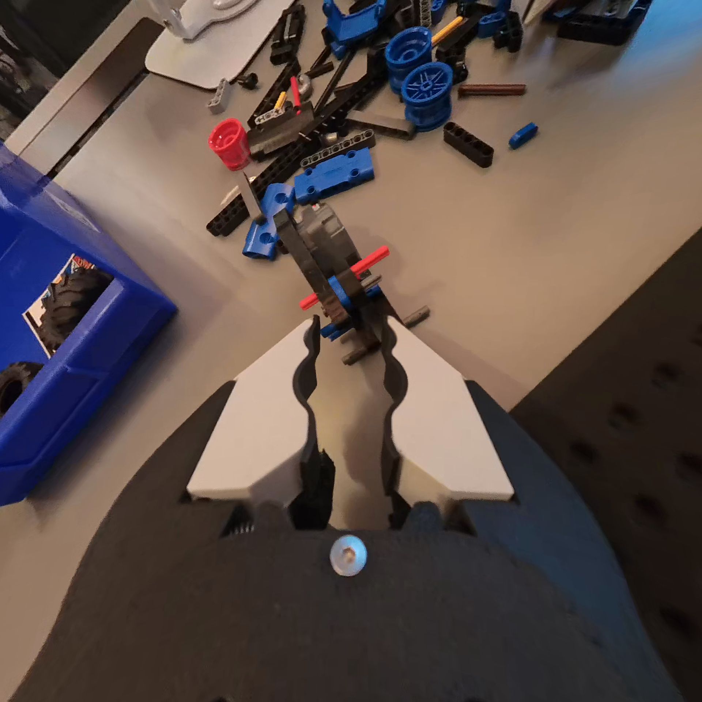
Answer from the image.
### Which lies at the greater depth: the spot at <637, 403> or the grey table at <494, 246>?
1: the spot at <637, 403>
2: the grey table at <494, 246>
2

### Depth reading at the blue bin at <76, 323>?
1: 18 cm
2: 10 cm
1

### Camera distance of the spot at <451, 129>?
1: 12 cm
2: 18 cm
2

